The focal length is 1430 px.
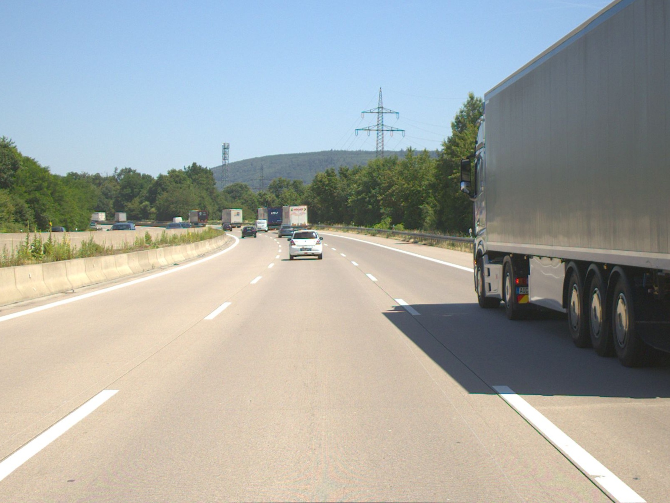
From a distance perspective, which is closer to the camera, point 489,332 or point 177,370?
point 177,370

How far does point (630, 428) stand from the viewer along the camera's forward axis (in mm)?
10652

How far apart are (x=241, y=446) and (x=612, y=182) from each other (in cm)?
762

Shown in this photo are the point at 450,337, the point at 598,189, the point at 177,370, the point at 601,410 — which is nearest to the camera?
the point at 601,410

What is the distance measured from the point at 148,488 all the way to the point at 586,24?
429 inches

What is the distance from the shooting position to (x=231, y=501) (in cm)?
790

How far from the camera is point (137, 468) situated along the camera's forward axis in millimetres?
9010

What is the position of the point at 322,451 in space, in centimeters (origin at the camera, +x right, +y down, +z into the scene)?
(-8, 134, 966)

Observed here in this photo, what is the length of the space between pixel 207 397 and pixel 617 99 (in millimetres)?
6300

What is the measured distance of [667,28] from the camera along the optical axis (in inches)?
538

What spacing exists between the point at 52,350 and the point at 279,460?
9.60 meters

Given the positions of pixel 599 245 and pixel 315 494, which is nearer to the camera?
pixel 315 494

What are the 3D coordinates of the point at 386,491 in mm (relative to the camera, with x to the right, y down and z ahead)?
(292, 1357, 8163)

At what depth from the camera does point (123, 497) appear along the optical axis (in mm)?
8020

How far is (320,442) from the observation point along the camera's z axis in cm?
1017

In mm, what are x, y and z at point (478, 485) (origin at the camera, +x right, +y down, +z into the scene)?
(836, 1348, 8345)

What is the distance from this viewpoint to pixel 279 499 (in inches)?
315

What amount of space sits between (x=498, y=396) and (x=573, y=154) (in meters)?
6.77

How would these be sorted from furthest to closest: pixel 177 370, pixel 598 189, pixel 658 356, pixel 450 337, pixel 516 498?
pixel 450 337
pixel 598 189
pixel 177 370
pixel 658 356
pixel 516 498

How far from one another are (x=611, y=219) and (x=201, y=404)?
615cm

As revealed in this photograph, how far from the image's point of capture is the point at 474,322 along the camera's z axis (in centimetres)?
2245

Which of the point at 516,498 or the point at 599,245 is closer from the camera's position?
the point at 516,498

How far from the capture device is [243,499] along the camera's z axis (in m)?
7.98
